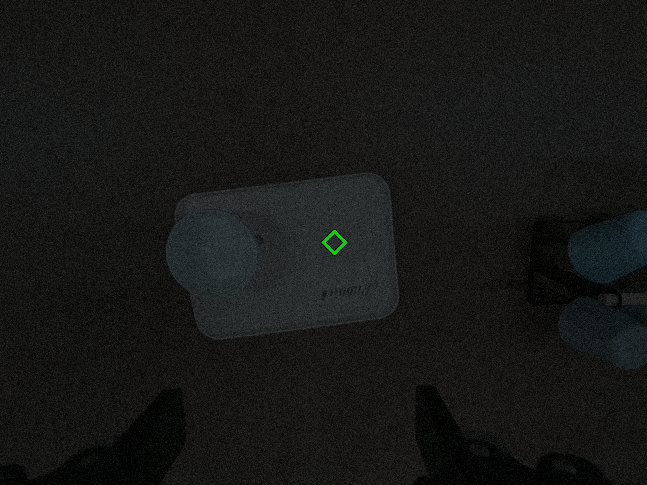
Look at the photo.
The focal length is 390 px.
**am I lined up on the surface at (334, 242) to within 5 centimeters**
Yes

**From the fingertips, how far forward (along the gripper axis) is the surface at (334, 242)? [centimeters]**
41.4 centimeters more.

